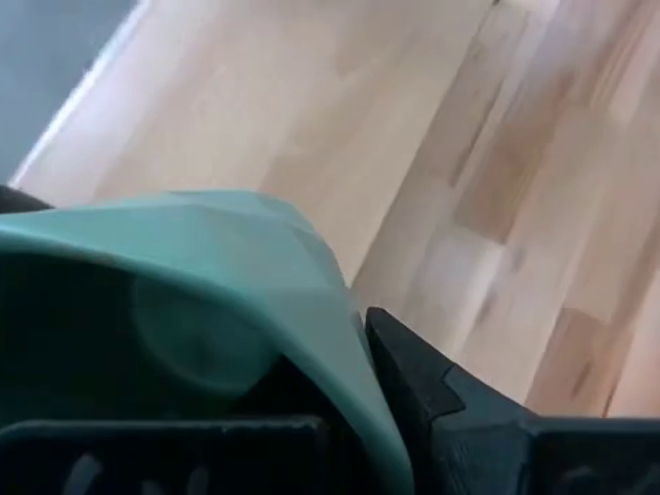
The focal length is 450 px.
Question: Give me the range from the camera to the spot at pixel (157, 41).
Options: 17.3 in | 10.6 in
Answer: 10.6 in

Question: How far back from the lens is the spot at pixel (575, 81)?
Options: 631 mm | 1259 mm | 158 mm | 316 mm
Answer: 316 mm

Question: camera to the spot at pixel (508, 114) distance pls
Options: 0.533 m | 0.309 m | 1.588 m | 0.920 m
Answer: 0.309 m

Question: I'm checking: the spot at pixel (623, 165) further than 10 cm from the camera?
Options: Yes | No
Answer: Yes

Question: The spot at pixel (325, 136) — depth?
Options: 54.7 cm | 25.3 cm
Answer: 25.3 cm

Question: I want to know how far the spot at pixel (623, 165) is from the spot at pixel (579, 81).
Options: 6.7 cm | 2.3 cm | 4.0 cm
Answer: 6.7 cm

